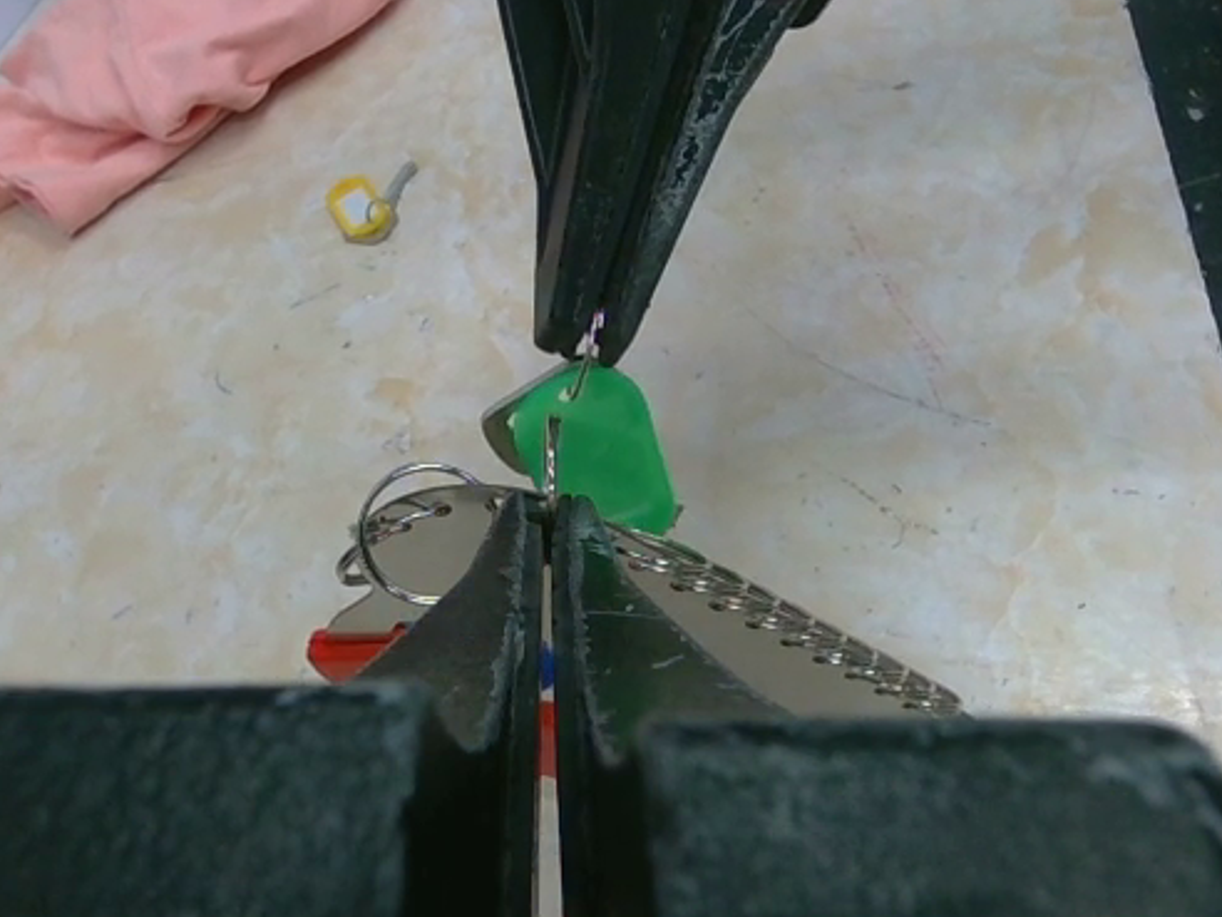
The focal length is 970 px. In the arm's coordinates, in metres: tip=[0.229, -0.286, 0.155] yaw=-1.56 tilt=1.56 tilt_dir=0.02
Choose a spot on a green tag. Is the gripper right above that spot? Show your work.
Green tag: pixel (609, 448)
Going straight down, the gripper lands at: (751, 798)
Offset right in the picture ≈ 0.010 m (measured in the arm's xy plane; from this camera angle, the point appears left of the landing spot)
Offset up in the picture ≈ 0.012 m
Picture right, in the arm's axes = (cos(yaw), sin(yaw)) = (cos(-1.56), sin(-1.56)) = (0.011, -1.000)
Picture up, in the arm's axes = (-sin(yaw), cos(yaw)) = (1.000, 0.011)
Move = offset right × picture right + offset up × picture up = 0.010 × (0.011, -1.000) + 0.012 × (1.000, 0.011) = (0.012, -0.010) m
Target = tip + move = (0.229, -0.286) + (0.012, -0.010) = (0.241, -0.296) m
Length of the move = √(0.012² + (-0.010)²) = 0.016 m
Lined up (within 0.02 m)? 0.016 < 0.02, so yes
